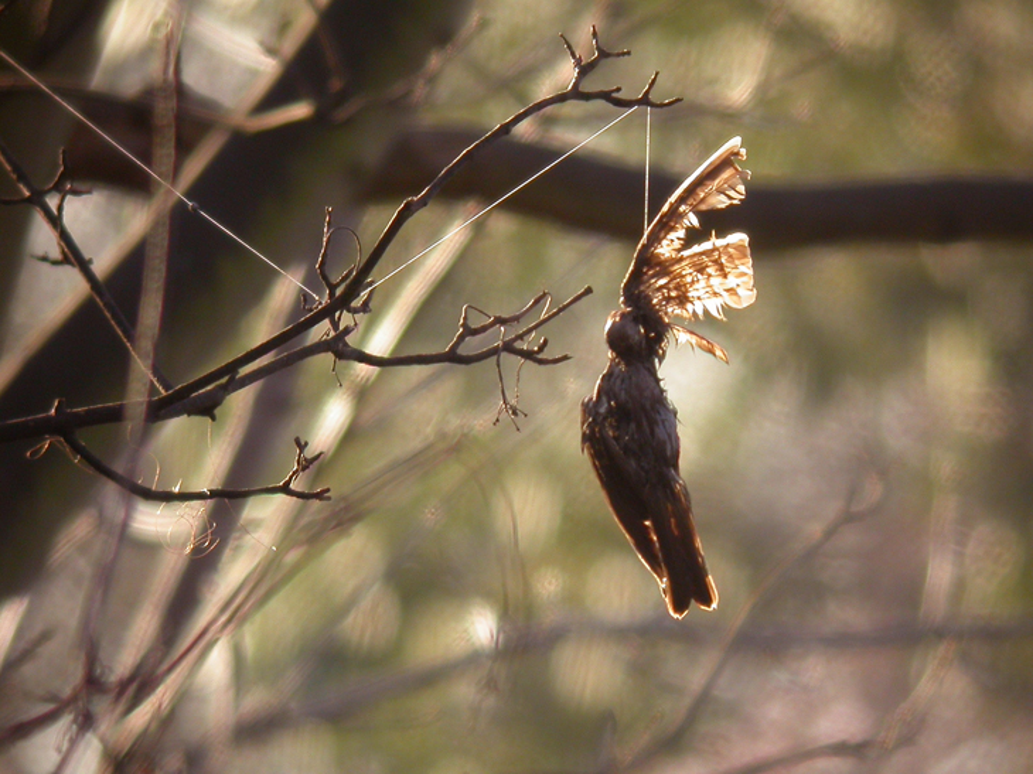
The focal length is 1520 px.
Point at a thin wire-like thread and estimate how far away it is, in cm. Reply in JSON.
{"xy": [504, 197], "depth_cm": 54.4}
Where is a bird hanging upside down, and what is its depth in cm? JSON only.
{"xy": [637, 384], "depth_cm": 50.2}
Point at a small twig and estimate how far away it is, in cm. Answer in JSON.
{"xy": [500, 133], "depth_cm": 43.6}
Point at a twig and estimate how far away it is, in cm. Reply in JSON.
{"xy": [200, 494], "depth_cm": 46.6}
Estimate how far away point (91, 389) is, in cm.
71.7
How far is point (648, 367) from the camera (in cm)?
50.8
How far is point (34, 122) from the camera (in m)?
0.707
